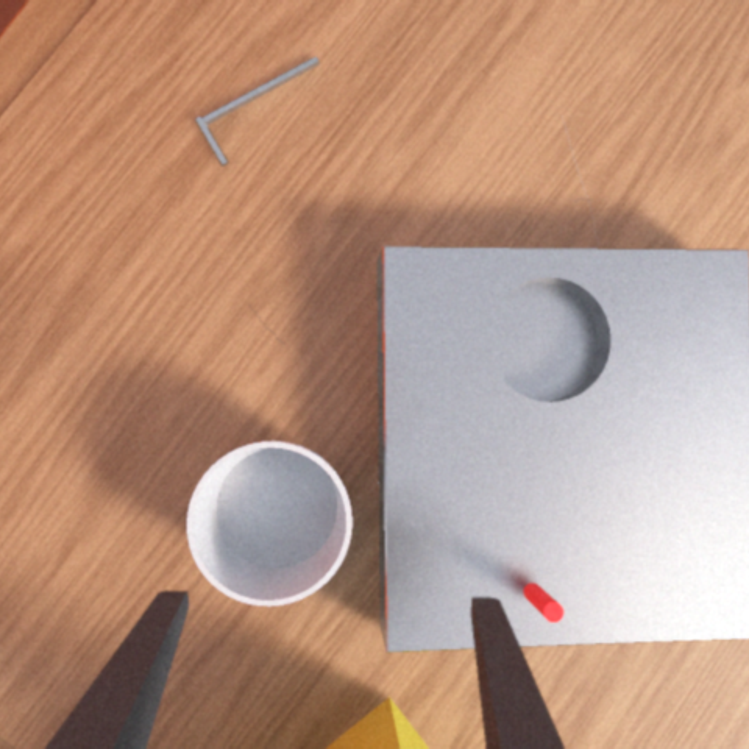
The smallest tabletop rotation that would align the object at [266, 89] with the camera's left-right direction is 31 deg.
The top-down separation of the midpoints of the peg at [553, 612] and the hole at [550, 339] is 7.9 cm.
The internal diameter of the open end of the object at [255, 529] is 4.4 cm.
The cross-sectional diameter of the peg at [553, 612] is 0.6 cm.
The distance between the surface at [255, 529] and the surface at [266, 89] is 14.7 cm.
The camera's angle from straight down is 4 deg.
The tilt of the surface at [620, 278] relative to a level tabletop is 0 deg.
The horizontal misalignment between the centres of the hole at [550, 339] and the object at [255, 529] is 10.2 cm.
